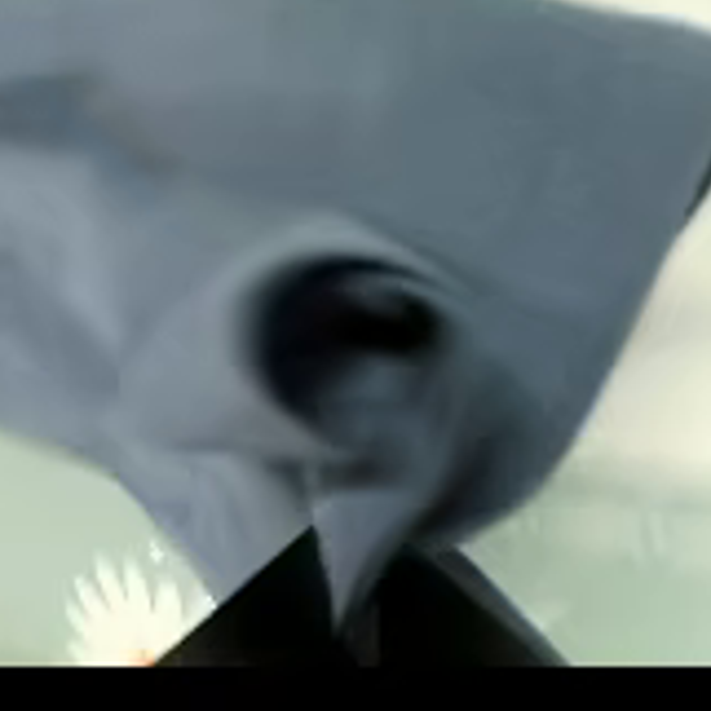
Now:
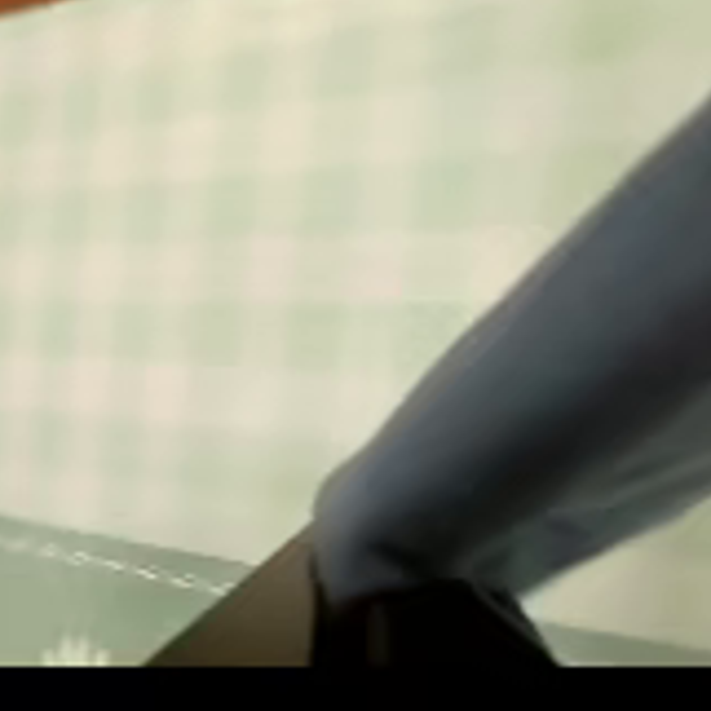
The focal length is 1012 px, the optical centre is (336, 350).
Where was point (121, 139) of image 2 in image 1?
out of view
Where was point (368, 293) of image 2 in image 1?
out of view
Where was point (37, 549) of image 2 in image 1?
out of view
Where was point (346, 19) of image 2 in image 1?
out of view
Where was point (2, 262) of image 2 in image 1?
out of view
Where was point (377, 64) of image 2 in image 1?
out of view
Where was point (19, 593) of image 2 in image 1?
out of view
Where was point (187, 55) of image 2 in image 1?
out of view
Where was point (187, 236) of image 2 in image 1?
out of view
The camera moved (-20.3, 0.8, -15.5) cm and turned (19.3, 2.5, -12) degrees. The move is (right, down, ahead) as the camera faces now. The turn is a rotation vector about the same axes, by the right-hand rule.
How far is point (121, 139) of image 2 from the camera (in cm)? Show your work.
Same point in image 1: out of view, so can't triangulate
Depth ≈ 69.5 cm
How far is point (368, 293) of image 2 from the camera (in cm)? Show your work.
Same point in image 1: out of view, so can't triangulate
Depth ≈ 56.7 cm
